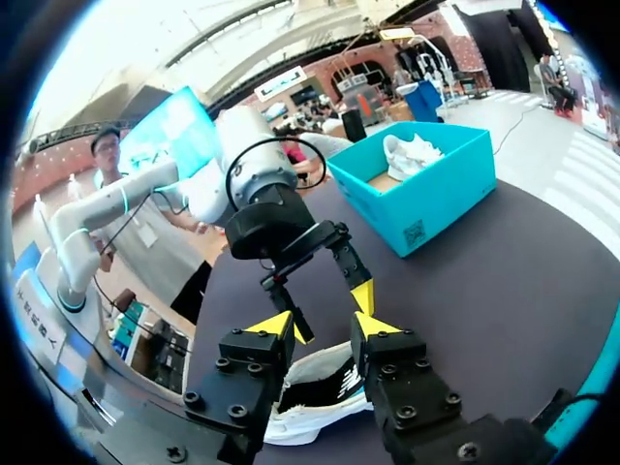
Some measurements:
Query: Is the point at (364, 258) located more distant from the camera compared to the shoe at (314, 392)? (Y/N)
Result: Y
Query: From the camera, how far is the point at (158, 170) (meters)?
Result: 0.45 meters
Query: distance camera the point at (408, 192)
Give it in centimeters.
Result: 29 centimeters
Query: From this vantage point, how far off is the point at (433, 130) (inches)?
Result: 17 inches
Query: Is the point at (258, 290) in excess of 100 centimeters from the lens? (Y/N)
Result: N
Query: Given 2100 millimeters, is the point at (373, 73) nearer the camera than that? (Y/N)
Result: N
